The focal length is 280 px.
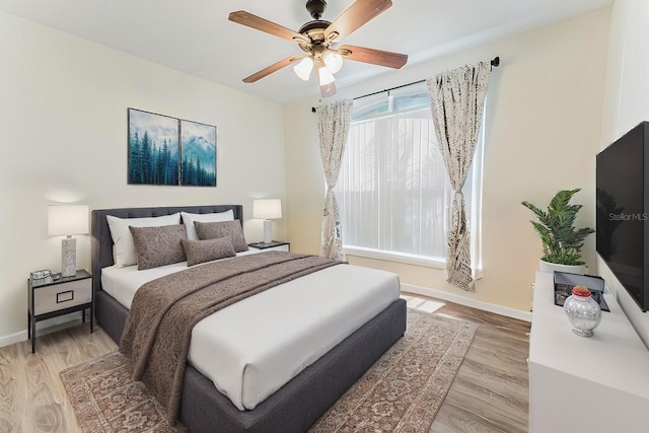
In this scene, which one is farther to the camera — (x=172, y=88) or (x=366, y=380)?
(x=172, y=88)

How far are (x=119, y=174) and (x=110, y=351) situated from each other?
1777mm

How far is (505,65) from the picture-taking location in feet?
9.25

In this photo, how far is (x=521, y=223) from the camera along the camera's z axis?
9.18 feet

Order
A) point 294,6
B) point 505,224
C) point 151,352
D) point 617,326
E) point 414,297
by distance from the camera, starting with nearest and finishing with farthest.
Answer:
point 617,326, point 151,352, point 294,6, point 505,224, point 414,297

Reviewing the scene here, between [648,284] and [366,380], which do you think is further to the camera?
[366,380]

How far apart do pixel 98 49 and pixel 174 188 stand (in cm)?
155

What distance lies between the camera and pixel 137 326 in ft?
6.29

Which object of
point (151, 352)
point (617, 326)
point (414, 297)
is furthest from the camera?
point (414, 297)

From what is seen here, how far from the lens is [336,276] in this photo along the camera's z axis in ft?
7.65

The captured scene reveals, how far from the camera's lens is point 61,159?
2.63m

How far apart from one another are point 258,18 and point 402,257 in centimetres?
297

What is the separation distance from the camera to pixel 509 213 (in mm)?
2861

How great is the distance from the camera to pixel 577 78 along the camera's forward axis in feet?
8.13

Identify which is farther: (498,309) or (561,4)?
(498,309)

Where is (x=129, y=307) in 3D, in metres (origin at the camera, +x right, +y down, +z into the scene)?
(-1.52, 0.71, 2.17)

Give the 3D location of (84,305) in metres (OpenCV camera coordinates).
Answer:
(-2.14, 0.80, 2.49)

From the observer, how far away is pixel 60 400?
5.70 feet

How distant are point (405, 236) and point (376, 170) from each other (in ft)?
3.20

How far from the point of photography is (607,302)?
167 centimetres

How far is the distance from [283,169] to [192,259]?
2521mm

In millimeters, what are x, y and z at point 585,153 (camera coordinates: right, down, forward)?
(2316, -558, 2471)

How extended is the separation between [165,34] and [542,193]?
391 cm
